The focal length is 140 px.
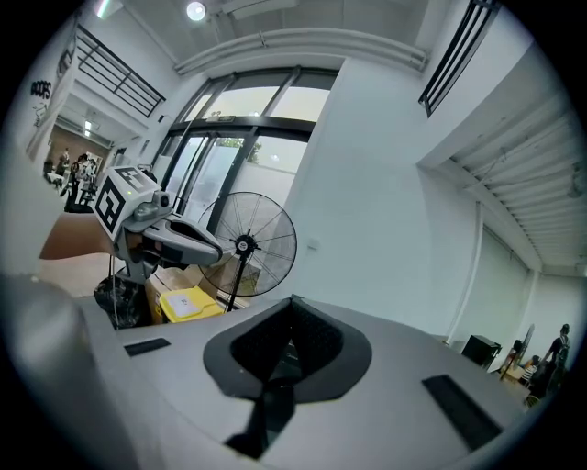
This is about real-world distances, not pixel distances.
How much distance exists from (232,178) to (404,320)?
104.66 inches

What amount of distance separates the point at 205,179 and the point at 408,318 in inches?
125.45

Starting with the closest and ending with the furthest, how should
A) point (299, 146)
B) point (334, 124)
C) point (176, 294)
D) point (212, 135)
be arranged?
point (176, 294) < point (334, 124) < point (299, 146) < point (212, 135)

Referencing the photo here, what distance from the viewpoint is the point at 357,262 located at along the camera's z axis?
1150 millimetres

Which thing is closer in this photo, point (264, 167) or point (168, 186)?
point (264, 167)

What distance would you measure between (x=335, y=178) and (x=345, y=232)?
0.526 metres

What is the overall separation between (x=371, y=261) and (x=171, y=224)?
4.371 feet

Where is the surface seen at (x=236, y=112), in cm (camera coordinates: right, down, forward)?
(-100.1, -212.6, 188.5)

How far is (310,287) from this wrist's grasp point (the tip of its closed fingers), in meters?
1.198

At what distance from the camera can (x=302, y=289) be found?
1218 millimetres

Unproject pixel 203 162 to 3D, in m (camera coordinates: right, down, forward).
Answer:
(-1.513, -1.197, 1.949)

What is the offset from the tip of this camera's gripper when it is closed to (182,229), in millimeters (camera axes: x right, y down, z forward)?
(-163, -59, 75)

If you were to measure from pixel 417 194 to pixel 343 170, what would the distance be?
2.663ft

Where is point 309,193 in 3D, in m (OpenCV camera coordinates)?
(0.157, -0.378, 1.284)

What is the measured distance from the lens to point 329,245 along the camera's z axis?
1.209 metres

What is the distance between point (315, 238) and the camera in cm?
124.0

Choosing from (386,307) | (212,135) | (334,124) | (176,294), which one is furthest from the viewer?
(212,135)

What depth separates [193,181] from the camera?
193.9cm

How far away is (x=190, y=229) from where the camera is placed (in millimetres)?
185

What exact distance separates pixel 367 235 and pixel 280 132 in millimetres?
1808

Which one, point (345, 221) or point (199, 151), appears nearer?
point (345, 221)

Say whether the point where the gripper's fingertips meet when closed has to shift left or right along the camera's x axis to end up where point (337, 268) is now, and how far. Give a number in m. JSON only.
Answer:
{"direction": "right", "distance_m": 0.406}

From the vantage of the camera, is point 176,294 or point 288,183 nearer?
point 176,294

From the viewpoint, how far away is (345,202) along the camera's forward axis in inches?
47.80

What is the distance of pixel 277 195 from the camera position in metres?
1.676

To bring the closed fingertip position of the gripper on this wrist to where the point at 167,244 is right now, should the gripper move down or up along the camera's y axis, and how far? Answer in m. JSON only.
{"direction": "up", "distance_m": 0.039}

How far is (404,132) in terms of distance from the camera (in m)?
1.147
